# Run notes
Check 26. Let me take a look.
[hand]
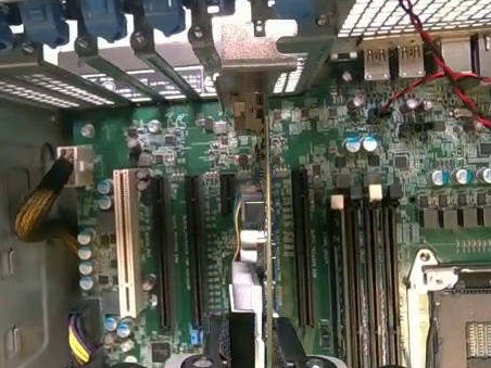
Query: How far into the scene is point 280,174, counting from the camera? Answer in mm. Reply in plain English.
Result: Roughly 251 millimetres from the viewpoint.
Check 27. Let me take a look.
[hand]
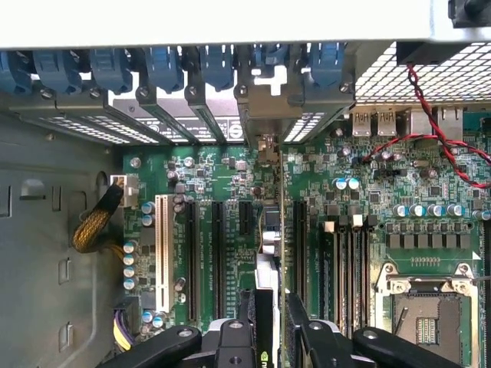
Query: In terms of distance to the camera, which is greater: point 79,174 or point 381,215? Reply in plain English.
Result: Point 381,215 lies farther out.
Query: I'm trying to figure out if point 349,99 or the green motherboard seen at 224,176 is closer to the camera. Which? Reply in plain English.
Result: Point 349,99, I think.
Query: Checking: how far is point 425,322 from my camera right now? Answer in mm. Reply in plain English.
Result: Approximately 225 millimetres.
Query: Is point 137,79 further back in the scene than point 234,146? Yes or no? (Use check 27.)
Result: No.
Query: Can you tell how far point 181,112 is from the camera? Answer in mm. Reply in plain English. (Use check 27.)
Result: It's 144 millimetres away.
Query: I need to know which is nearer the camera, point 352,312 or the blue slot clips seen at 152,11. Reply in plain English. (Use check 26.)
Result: Closer: the blue slot clips seen at 152,11
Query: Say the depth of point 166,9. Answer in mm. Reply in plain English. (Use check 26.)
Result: About 129 millimetres from the camera.
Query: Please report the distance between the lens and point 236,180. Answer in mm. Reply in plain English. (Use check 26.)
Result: 250 millimetres from the camera.
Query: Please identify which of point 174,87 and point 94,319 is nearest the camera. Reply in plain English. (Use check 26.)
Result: Should be point 174,87.
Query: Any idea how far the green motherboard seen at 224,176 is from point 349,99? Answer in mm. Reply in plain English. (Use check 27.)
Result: Looks like 128 millimetres.
